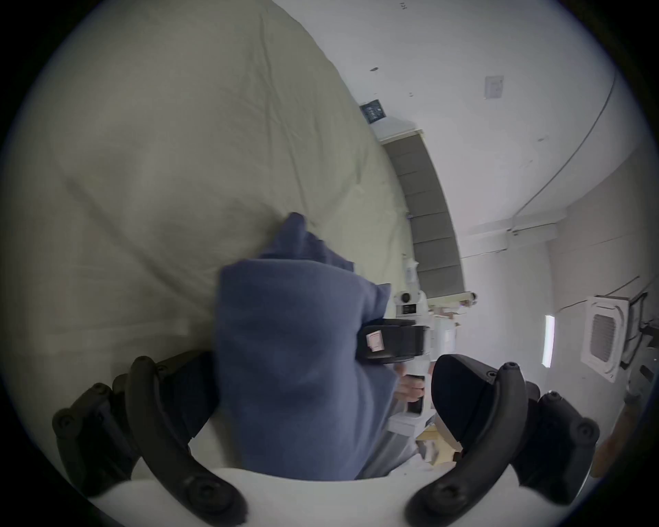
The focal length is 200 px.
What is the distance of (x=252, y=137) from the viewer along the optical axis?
0.412 feet

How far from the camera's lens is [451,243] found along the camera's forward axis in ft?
3.20

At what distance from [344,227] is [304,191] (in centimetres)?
9.3

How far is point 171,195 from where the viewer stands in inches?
2.78

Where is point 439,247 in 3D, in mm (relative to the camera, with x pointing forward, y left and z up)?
(1004, -629, 99)

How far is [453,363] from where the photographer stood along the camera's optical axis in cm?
6.8

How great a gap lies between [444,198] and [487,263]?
3513 millimetres

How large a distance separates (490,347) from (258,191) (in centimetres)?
483.6

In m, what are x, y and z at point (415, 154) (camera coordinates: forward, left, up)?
(1.092, -0.574, 0.741)

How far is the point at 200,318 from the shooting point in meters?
0.08

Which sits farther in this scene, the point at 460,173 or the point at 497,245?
the point at 497,245

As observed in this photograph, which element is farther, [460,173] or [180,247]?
[460,173]

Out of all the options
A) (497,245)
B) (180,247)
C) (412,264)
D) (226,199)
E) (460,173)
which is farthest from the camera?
(497,245)

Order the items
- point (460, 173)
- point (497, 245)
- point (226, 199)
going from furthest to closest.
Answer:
point (497, 245) → point (460, 173) → point (226, 199)

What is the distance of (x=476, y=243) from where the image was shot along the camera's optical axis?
11.348ft

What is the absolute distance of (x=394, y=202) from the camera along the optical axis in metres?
0.83

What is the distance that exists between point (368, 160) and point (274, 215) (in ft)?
1.64

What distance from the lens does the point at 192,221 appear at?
81mm

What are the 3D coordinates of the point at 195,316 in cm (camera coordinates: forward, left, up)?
(7.5, 6.3, -2.4)

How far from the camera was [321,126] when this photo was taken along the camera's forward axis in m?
0.25

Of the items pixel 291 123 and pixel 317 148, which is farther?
pixel 317 148

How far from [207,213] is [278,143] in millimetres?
108

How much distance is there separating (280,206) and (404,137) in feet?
4.68
